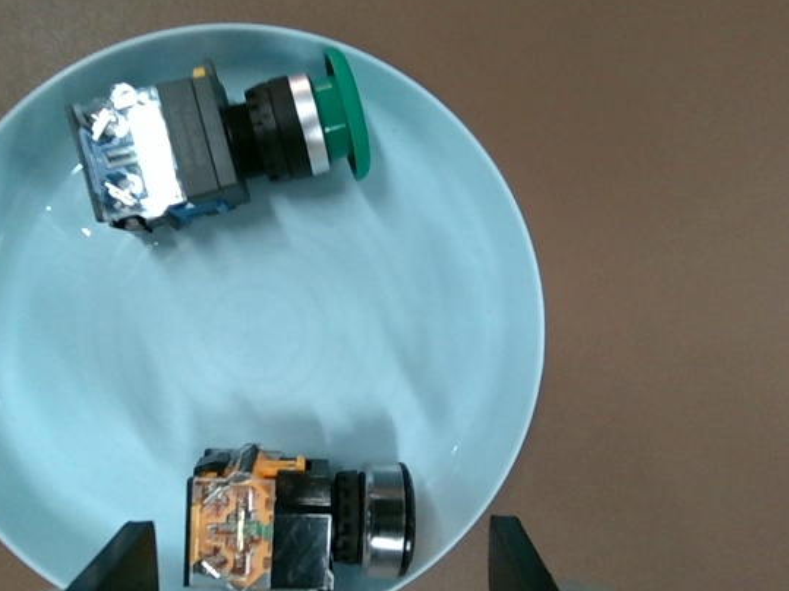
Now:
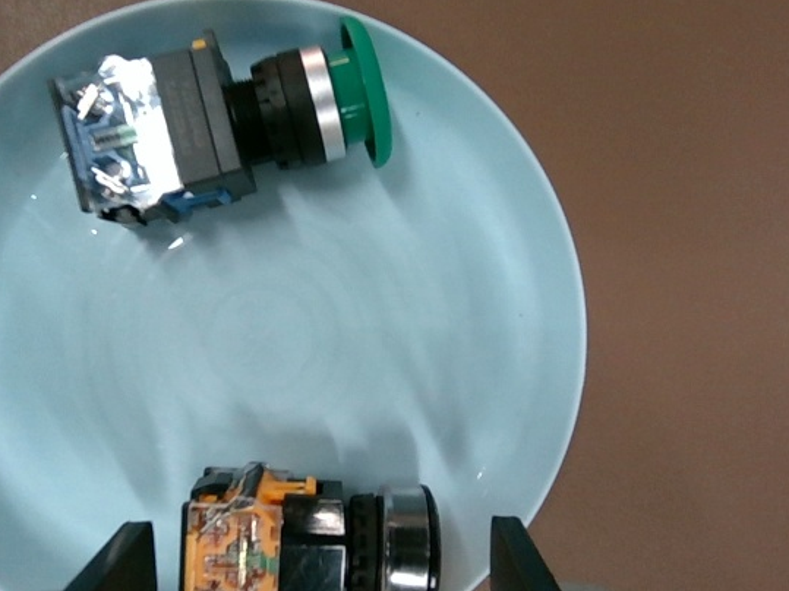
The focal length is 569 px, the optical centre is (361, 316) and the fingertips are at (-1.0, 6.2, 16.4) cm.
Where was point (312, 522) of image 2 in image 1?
[301, 495]
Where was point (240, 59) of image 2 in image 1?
[235, 83]
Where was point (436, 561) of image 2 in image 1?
[412, 527]
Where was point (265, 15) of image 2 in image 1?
[257, 43]
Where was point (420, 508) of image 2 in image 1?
[398, 482]
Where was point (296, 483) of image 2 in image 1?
[287, 461]
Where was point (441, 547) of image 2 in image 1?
[416, 516]
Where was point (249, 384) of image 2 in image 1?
[245, 374]
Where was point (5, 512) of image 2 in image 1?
[28, 491]
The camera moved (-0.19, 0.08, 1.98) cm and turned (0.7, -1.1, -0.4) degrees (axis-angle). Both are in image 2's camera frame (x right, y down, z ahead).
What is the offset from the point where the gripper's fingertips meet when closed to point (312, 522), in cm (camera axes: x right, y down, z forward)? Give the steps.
In image 1: (301, 495)
Lens distortion: small, but there's too little parallax to triangulate reliably
Estimated depth ≈ 14.9 cm
Right of the camera = (x - centre x) × depth / focal length = (312 - 361) × 14.9 / 569 = -1.3 cm
Down from the camera = (y - centre y) × depth / focal length = (522 - 316) × 14.9 / 569 = 5.4 cm
From the fingertips = (right, down, depth) - fingertips = (-1.3, 5.4, 14.9) - (-1.0, 6.2, 16.4) = (-0.3, -0.8, -1.5) cm
Is that point where the fingertips would close? yes
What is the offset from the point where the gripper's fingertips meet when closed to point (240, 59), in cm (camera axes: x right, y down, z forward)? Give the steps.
In image 1: (235, 83)
Lens distortion: small
Without the rotation = (235, 83) rotated by (-0.7, 1.1, 0.4) degrees = (249, 91)
Shift in y = 91 - 59 = 32 px
Pixels from centre = 91 - 316 = -225 px
Depth = (focal length × move down - pixels from centre × move ahead) / shift = (569 × 0.08 - (-225) × 1.98) / 32 = (45.52 - (-445.5)) / 32 = 491.02 / 32 = 15.3 cm
Right of the camera = (x - centre x) × depth / focal length = (240 - 361) × 15.3 / 569 = -3.3 cm
Down from the camera = (y - centre y) × depth / focal length = (59 - 316) × 15.3 / 569 = -6.9 cm
From the fingertips = (right, down, depth) - fingertips = (-3.3, -6.9, 15.3) - (-1.0, 6.2, 16.4) = (-2.3, -13.1, -1.1) cm
Is that point where the fingertips would close? no
